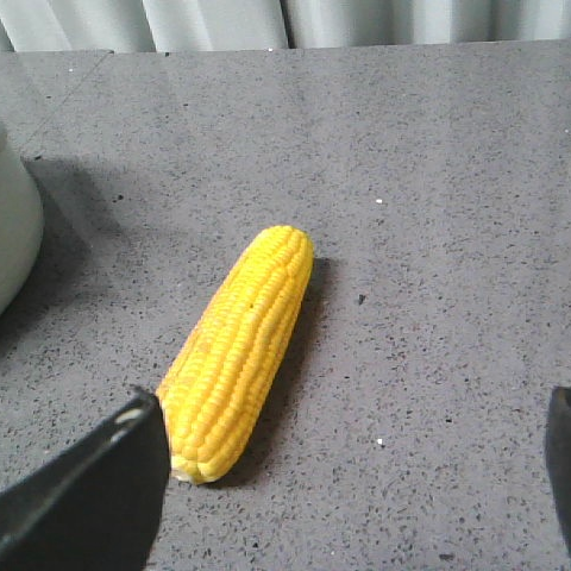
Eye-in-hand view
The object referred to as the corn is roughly one hundred fifty-two millimetres long.
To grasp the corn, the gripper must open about forty-seven millimetres.
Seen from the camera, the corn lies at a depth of two hundred seventy-one millimetres.
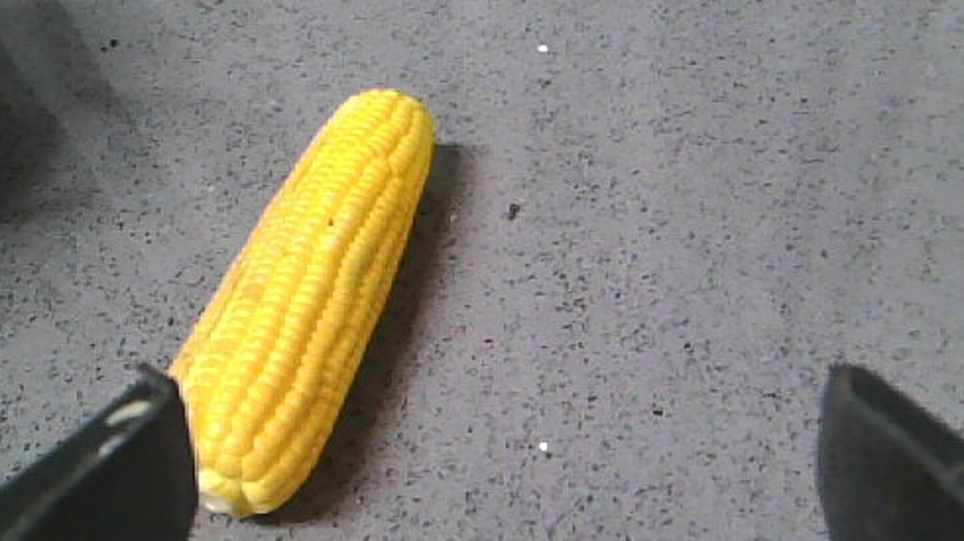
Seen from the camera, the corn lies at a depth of two hundred sixty-nine millimetres.
